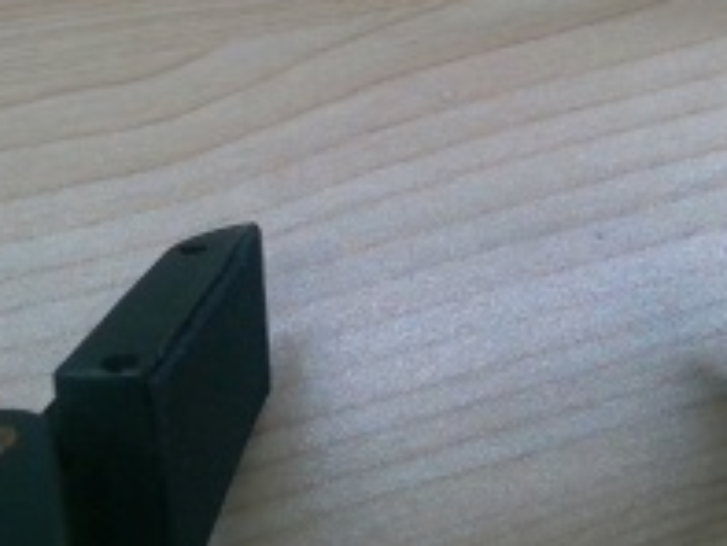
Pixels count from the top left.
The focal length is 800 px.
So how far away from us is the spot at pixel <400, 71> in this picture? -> 5.3 inches.
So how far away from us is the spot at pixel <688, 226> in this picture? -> 4.6 inches.
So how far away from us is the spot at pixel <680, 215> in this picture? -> 4.7 inches.
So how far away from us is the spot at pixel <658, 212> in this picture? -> 4.7 inches.
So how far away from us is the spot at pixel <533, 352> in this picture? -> 4.4 inches.
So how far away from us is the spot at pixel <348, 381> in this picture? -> 4.4 inches.
